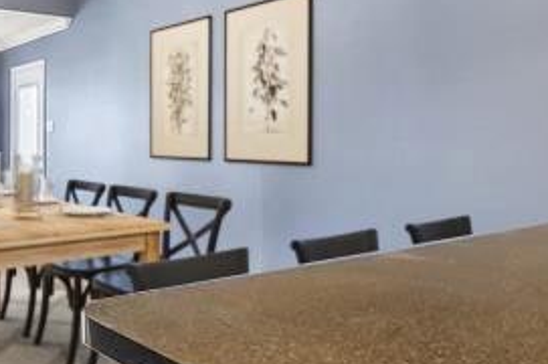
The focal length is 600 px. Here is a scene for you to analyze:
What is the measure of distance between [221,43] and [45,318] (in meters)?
1.93

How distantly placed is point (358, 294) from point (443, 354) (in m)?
0.27

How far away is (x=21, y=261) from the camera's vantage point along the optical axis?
2009mm

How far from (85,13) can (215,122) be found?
1.90 m

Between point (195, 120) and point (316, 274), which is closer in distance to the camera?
point (316, 274)

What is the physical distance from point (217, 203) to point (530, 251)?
5.91 ft

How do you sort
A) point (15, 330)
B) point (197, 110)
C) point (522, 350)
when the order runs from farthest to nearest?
1. point (197, 110)
2. point (15, 330)
3. point (522, 350)

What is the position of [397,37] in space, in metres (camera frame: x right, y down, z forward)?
(0.55, -0.68, 2.93)

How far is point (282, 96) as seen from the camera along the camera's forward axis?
340 centimetres

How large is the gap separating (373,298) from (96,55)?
14.1 feet

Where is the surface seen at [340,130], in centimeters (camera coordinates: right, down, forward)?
(31, -27, 316)

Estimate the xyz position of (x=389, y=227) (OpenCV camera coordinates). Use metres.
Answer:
(0.51, 0.20, 3.03)

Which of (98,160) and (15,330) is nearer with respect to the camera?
(15,330)

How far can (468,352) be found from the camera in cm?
76

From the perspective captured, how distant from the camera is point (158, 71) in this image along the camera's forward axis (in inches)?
164

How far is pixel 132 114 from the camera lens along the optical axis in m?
4.48

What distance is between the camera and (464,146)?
2.77 metres

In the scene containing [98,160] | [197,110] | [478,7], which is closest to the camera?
[478,7]

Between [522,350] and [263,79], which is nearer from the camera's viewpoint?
[522,350]

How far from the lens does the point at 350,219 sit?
316 centimetres

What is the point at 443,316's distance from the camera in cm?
90

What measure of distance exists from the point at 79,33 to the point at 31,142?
1.42 metres

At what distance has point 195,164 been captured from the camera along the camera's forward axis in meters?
3.98
